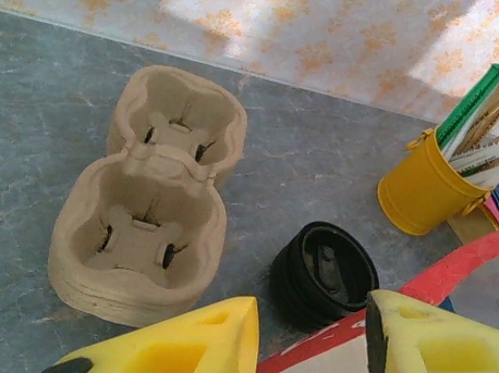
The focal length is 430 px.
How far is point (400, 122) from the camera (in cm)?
68.6
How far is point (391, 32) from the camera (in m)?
0.603
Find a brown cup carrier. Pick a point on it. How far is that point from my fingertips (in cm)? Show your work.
Where the fingertips would meet: pixel (312, 314), depth ≈ 9.4 cm
Brown cup carrier: pixel (140, 236), depth ≈ 32.5 cm
Ahead = object depth - fingertip depth = 32.5 - 9.4 = 23.1 cm
Right of the fingertips ≈ -12.8 cm
Down from the fingertips ≈ 2.6 cm
Total distance = √(ahead² + right² + down²) = √(23.1² + (-12.8)² + 2.6²) = 26.5 cm
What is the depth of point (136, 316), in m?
0.277
